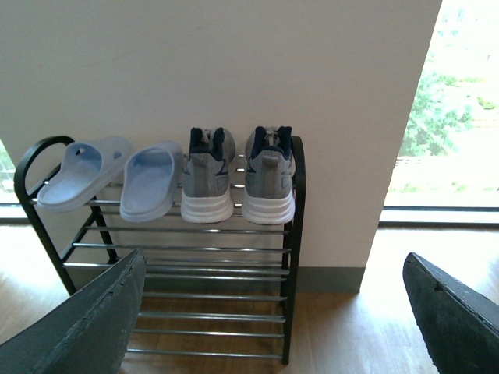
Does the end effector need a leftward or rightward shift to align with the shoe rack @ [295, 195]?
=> right
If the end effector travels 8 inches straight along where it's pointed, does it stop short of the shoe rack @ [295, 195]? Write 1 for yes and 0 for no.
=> 1
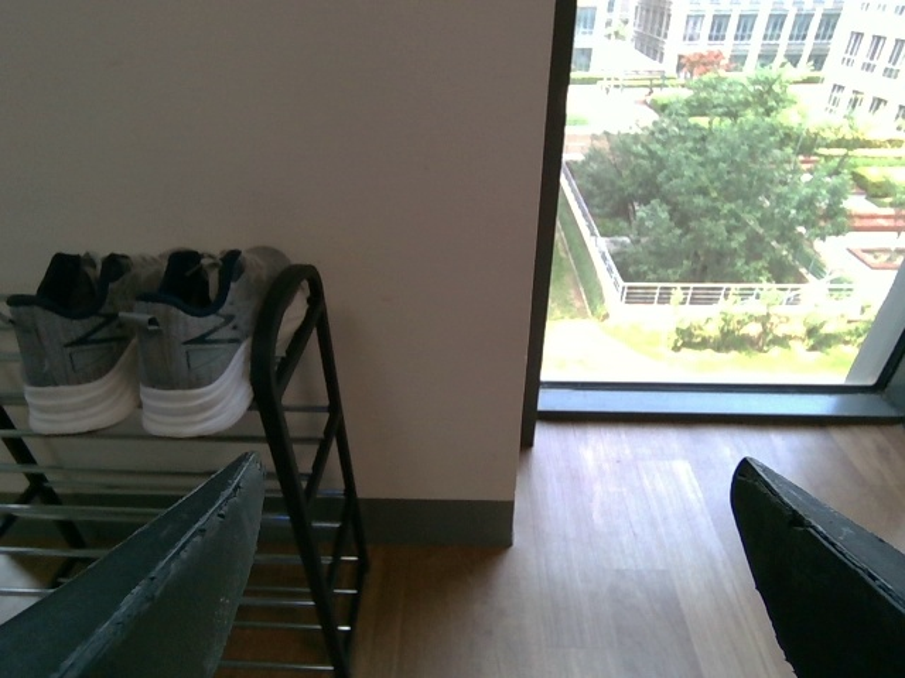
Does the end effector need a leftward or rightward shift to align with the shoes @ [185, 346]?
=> left
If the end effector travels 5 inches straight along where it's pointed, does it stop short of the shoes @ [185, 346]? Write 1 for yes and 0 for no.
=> 1
